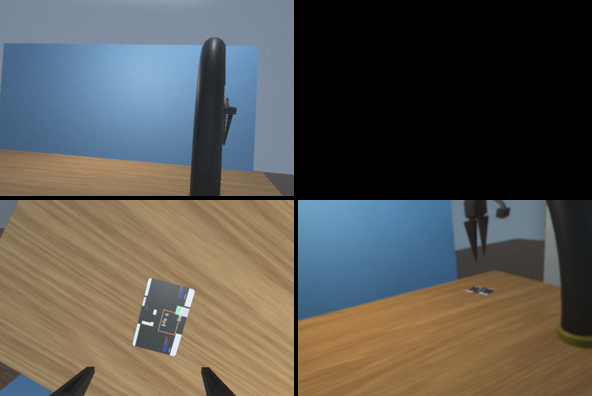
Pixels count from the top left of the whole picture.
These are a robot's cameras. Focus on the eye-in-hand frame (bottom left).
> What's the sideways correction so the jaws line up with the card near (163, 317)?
Roughly 0.008 m right.
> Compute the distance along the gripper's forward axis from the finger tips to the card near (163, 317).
Something like 0.108 m.
